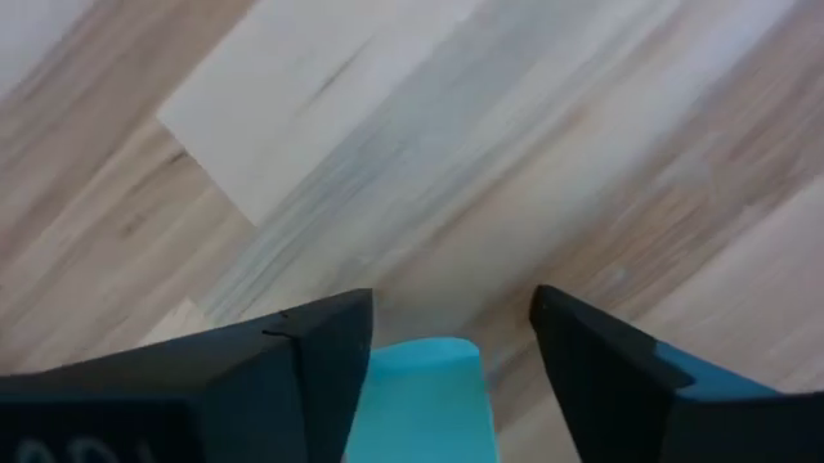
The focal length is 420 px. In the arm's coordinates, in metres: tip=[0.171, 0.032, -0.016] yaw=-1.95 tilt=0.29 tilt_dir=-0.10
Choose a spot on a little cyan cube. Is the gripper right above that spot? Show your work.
Little cyan cube: pixel (425, 395)
Where the gripper would land: (454, 306)
Offset right in the image ≈ -0.008 m
Offset up in the image ≈ -0.023 m
Image right, in the arm's axes = (cos(yaw), sin(yaw)) = (cos(-1.95), sin(-1.95)) = (-0.370, -0.929)
Image up, in the arm's axes = (-sin(yaw), cos(yaw)) = (0.929, -0.370)
Move = offset right · image right + offset up · image up = -0.008 · (-0.370, -0.929) + (-0.023) · (0.929, -0.370) = (-0.018, 0.016) m
Goal = tip + move = (0.171, 0.032) + (-0.018, 0.016) = (0.153, 0.048) m
Distance to move = √((-0.018)² + 0.016²) = 0.024 m
Lined up (within 0.02 m)? 0.024 ≥ 0.02, so no
